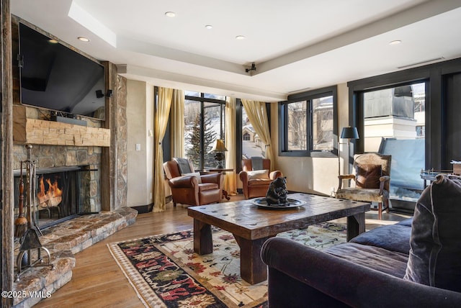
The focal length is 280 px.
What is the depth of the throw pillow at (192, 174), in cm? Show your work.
Opposite edges: (181, 175), (200, 174)
Real size: about 35.5 cm
Apparent size = sqrt((200 - 181)^2 + (175 - 174)^2) = 19 px
Depth = focal length * real size / apparent size = 280 * 35.5 / 19 = 523.2 cm
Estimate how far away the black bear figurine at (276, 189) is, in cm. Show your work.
Opposite edges: (278, 177), (278, 204)
Real size: about 28.4 cm
Apparent size = 204 - 177 = 27 px
Depth = focal length * real size / apparent size = 280 * 28.4 / 27 = 294.5 cm
